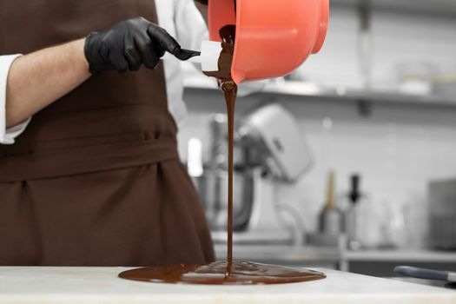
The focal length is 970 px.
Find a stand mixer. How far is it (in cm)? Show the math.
Position in the image: (255, 177)
Edges: (247, 243), (269, 104)
Size in the image = sqrt((269 - 247)**2 + (243 - 104)**2) = 141 px
Real size ~ 42.1 cm
Depth = focal length * real size / size in the image = 970 * 42.1 / 141 = 289.6 cm
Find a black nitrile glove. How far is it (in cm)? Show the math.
Position in the image: (128, 46)
Edges: (85, 54), (174, 39)
Size in the image = sqrt((174 - 85)**2 + (54 - 39)**2) = 90 px
Real size ~ 13.3 cm
Depth = focal length * real size / size in the image = 970 * 13.3 / 90 = 143.3 cm
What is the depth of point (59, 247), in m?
1.509
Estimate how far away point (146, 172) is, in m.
1.588
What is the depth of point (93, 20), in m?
1.621
